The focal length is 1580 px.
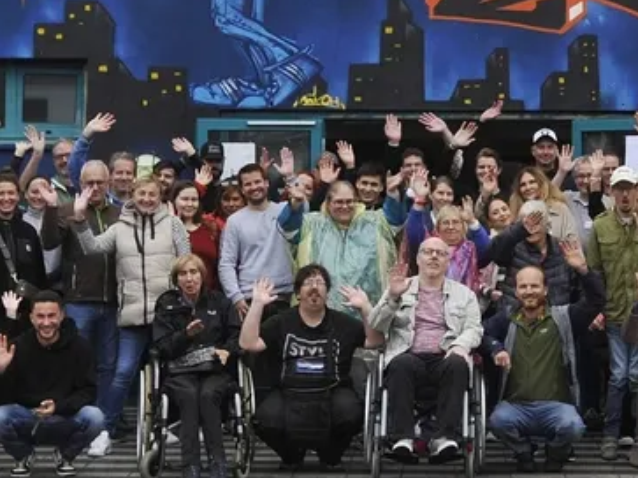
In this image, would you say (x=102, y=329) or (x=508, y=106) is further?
(x=508, y=106)

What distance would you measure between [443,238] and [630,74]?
475cm

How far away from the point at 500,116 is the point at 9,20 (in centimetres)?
462

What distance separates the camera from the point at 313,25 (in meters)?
14.5

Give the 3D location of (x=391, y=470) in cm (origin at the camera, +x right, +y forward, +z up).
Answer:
(47, 1017, -148)

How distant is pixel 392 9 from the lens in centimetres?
1446

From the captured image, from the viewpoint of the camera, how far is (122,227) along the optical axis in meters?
11.2

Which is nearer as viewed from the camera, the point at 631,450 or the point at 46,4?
the point at 631,450

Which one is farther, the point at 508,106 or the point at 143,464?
the point at 508,106

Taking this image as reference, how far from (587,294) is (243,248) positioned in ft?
7.92

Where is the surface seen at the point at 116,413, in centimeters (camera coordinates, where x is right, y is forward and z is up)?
(-144, 1158, -125)

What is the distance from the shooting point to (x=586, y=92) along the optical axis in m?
14.3

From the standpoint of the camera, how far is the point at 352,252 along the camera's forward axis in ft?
35.9

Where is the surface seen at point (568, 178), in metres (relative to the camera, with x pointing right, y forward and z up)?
(2.05, 12.87, 0.50)

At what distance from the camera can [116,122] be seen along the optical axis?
14710 mm

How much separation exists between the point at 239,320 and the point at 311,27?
4926 millimetres

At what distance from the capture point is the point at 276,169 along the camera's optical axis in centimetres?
1227

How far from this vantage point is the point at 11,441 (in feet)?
33.2

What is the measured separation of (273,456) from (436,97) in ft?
15.6

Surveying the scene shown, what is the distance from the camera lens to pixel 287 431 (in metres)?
9.96

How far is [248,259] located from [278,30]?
158 inches
